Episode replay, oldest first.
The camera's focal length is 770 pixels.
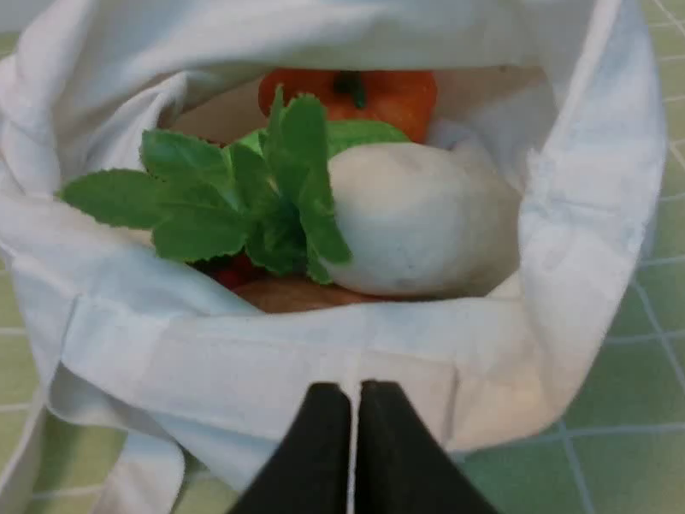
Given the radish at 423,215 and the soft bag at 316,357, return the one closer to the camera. The soft bag
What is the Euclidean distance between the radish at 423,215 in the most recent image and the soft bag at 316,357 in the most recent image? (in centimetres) 5.6 centimetres
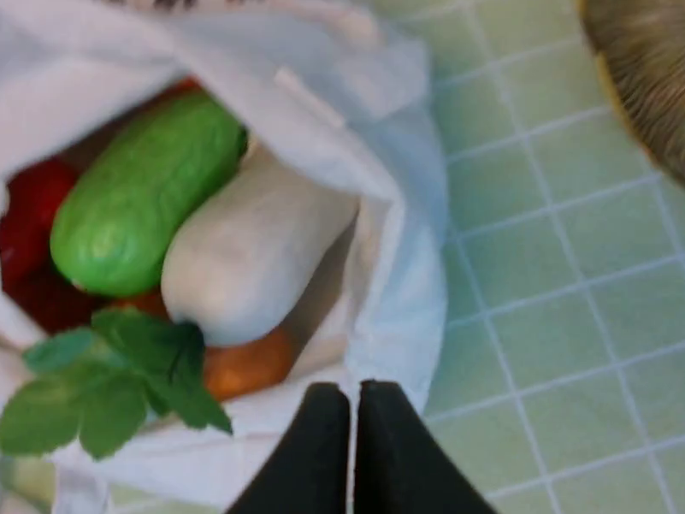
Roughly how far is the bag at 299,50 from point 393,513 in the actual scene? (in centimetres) 21.7 centimetres
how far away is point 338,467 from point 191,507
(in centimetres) 28.0 centimetres
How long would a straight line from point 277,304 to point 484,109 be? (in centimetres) 16.6 centimetres
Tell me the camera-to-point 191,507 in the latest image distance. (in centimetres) 34.7 centimetres
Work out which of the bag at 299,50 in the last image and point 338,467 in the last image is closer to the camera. Point 338,467 in the last image
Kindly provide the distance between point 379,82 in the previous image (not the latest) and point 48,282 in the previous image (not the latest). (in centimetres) 15.3 centimetres
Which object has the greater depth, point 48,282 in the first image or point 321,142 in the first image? Point 48,282 in the first image
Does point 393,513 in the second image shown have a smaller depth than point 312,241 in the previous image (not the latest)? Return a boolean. True
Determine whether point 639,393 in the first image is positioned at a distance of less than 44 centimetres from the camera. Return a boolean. True
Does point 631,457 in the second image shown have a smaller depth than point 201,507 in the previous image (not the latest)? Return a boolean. False
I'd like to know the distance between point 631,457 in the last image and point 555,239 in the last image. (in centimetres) 10.5 centimetres
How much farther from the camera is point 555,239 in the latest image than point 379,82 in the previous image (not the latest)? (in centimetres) 6.3 centimetres
